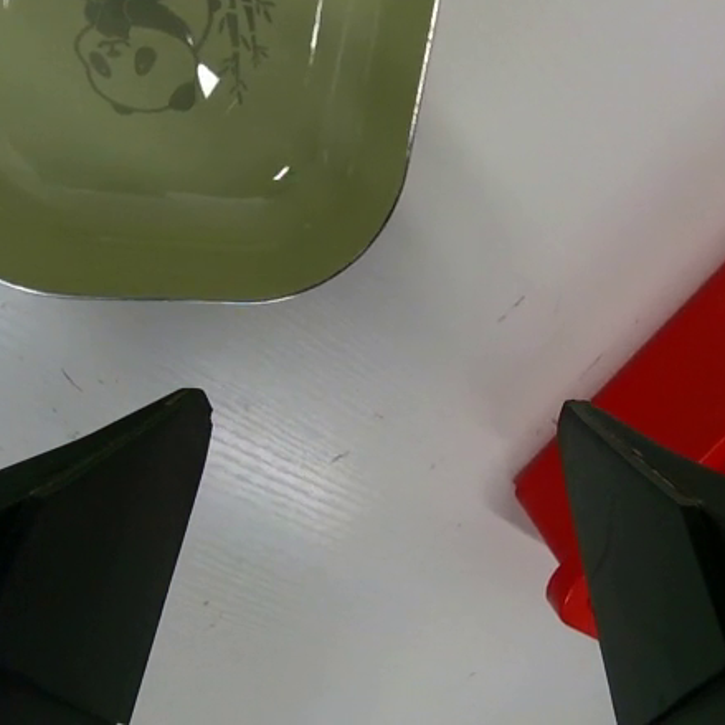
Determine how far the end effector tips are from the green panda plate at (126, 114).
roughly 12.8 cm
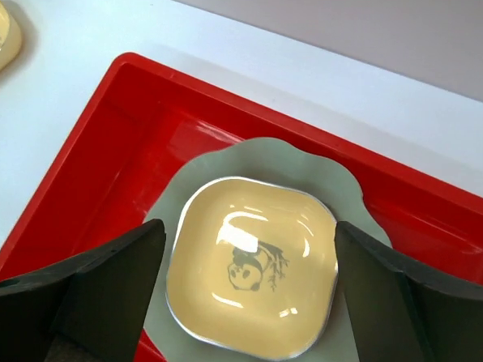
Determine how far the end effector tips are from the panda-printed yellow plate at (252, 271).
roughly 16.5 cm
